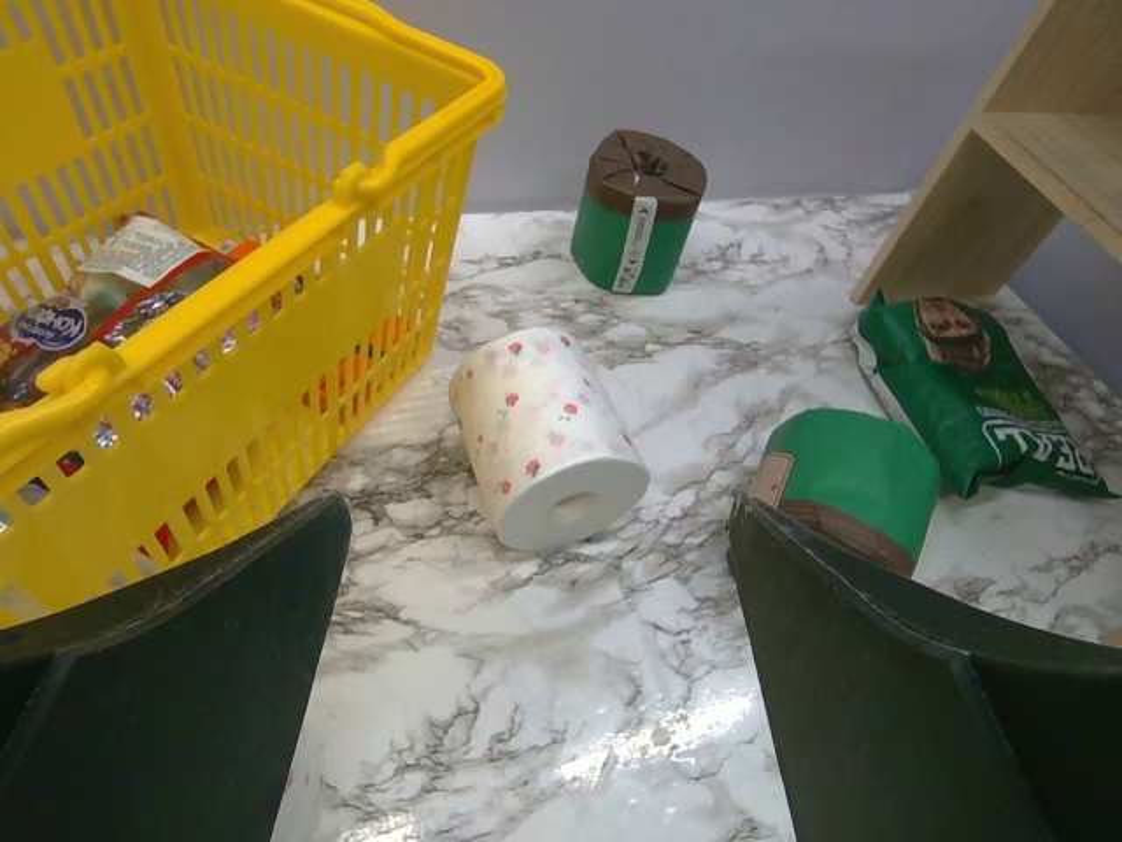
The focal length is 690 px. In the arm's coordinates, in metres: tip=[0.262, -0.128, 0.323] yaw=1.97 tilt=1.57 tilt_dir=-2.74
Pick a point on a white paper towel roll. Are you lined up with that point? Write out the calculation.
White paper towel roll: pixel (558, 465)
Where the gripper would land if lowered vertically: (460, 811)
Offset right in the picture ≈ 0.036 m
Offset up in the picture ≈ 0.166 m
Picture right, in the arm's axes = (cos(yaw), sin(yaw)) = (cos(1.97), sin(1.97)) = (-0.389, 0.921)
Picture up, in the arm's axes = (-sin(yaw), cos(yaw)) = (-0.921, -0.389)
Move = offset right * picture right + offset up * picture up = 0.036 * (-0.389, 0.921) + 0.166 * (-0.921, -0.389) = (-0.167, -0.031) m
Target = tip + move = (0.262, -0.128) + (-0.167, -0.031) = (0.095, -0.159) m
Length of the move = sqrt((-0.167)^2 + (-0.031)^2) = 0.170 m
Lined up (within 0.02 m)? 0.170 >= 0.02, so no
